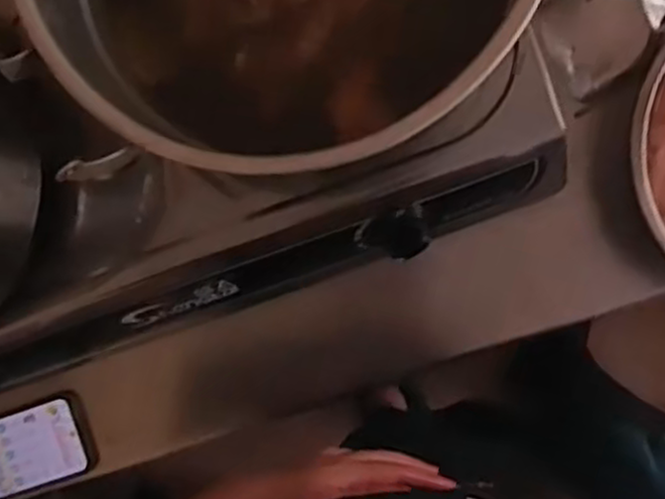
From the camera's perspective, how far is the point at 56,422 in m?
0.76

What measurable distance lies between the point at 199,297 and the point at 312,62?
0.24m

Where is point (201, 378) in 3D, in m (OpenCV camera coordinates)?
(-0.133, 0.131, 0.787)

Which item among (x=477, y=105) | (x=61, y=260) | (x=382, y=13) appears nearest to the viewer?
(x=382, y=13)

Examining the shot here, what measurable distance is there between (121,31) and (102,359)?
0.34 metres

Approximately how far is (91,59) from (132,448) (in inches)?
16.71

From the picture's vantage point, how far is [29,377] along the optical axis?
74.5 cm

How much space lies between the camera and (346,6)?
0.56 metres

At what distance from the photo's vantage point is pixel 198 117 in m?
0.57

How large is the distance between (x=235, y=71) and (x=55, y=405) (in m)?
0.40

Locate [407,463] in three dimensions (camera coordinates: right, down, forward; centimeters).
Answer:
(6.2, 17.9, 65.5)

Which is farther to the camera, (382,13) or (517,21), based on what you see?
(382,13)

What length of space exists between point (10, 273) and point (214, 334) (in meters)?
0.23

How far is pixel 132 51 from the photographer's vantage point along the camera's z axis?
0.56m

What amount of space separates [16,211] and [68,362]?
0.21m

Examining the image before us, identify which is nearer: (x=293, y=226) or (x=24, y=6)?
(x=24, y=6)

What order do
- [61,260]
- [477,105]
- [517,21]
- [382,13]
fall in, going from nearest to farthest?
[517,21] < [382,13] < [477,105] < [61,260]

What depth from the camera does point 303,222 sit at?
2.121ft

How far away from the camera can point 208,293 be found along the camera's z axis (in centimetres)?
68.3

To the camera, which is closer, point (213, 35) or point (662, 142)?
point (213, 35)

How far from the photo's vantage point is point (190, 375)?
2.569 ft

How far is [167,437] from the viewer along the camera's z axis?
0.79 m

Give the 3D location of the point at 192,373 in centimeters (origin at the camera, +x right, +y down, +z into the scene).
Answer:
(-14.2, 12.6, 78.3)
